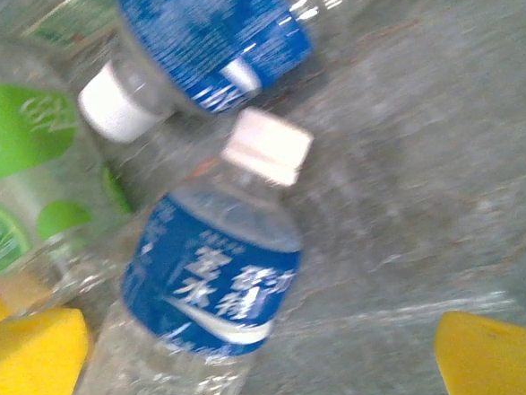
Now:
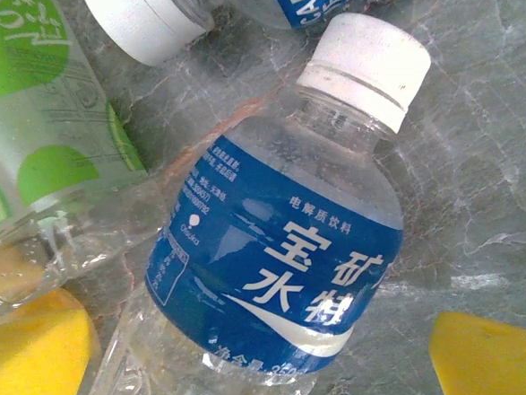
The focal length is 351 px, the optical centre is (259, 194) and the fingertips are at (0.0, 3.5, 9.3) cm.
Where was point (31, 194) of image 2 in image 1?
[45, 234]
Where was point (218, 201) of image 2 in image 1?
[162, 235]
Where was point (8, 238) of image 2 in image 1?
[28, 265]
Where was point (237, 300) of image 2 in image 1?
[171, 301]
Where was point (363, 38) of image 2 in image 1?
[256, 126]
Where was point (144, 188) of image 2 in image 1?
[129, 227]
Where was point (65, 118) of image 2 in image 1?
[70, 180]
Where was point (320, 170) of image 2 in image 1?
[229, 212]
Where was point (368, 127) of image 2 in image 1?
[270, 182]
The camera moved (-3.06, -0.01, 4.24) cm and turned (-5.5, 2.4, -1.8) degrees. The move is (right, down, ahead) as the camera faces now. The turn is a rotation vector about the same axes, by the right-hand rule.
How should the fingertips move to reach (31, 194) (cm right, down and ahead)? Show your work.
Same point in image 1: (45, 234)
Lens distortion: small
Without the rotation = (45, 234) rotated by (5.5, -2.4, 1.8) degrees = (25, 194)
Disparity in x = 25 - 31 = -6 px, too small to triangulate
Depth by eye ≈ 9.8 cm
Right of the camera = (x - centre x) · depth / focal length = (31 - 259) · 9.8 / 351 = -6.4 cm
Down from the camera = (y - centre y) · depth / focal length = (194 - 194) · 9.8 / 351 = 0.0 cm
Offset = (right, down, depth) - fingertips = (-6.4, 0.0, 9.8) - (0.0, 3.5, 9.3) = (-6.4, -3.5, 0.5) cm
Would the fingertips close on that exact spot? no
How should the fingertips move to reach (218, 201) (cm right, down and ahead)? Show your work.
Same point in image 1: (162, 235)
Lens distortion: small
Without the rotation = (162, 235) rotated by (5.5, -2.4, 1.8) degrees = (146, 198)
Disparity in x = 146 - 218 = -72 px
Pixels from centre = 146 - 259 = -113 px
Depth = (focal length · move right - pixels from centre · move ahead) / disparity = (351 · (-3.06) - (-113) · 4.24) / (-72) = (-1074.06 - (-479.12)) / (-72) = -594.94 / (-72) = 8.3 cm
Right of the camera = (x - centre x) · depth / focal length = (218 - 259) · 8.3 / 351 = -1.0 cm
Down from the camera = (y - centre y) · depth / focal length = (201 - 194) · 8.3 / 351 = 0.2 cm
Offset = (right, down, depth) - fingertips = (-1.0, 0.2, 8.3) - (0.0, 3.5, 9.3) = (-1.0, -3.3, -1.0) cm
Would the fingertips close on that exact spot? no
